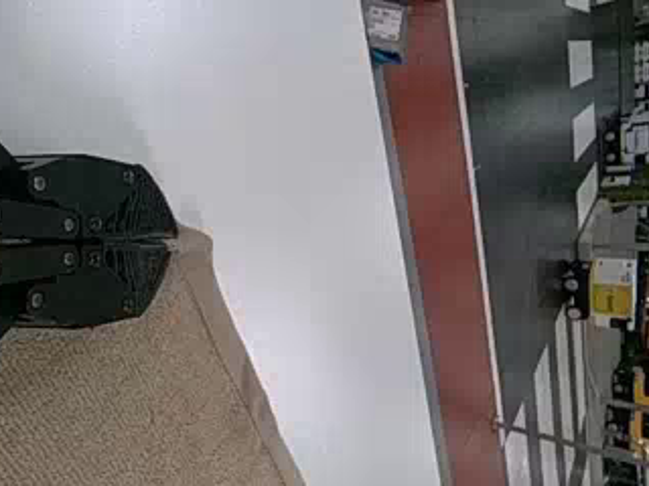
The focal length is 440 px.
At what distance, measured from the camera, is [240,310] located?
0.25 metres

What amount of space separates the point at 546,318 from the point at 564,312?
888 millimetres

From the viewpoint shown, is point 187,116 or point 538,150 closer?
point 187,116

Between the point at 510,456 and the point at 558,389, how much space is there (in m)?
1.70

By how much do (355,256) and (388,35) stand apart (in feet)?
5.42

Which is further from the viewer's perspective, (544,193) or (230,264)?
(544,193)

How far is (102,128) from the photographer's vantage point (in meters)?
0.19

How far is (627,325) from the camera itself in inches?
189.25

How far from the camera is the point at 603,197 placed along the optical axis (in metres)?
7.51

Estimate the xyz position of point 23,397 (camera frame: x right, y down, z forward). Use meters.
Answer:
(-0.114, 0.059, 0.163)

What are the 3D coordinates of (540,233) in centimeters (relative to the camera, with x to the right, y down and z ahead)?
(211.9, -9.1, 432.6)

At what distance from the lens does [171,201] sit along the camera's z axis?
0.707ft

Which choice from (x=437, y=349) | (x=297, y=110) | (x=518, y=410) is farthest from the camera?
(x=518, y=410)

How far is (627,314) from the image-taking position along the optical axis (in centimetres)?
476.4

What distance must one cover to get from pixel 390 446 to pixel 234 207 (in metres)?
0.26

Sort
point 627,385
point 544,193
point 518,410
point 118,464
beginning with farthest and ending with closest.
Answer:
point 627,385, point 544,193, point 518,410, point 118,464

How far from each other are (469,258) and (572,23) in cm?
453.3

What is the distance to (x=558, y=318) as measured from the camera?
4.98 meters

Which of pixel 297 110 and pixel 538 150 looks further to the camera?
pixel 538 150

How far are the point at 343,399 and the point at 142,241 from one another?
0.21 metres

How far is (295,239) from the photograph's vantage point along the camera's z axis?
0.28 meters

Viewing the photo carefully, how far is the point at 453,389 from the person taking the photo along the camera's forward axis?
9.472 feet

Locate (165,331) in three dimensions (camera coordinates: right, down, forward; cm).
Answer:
(-7.6, 4.2, 20.9)
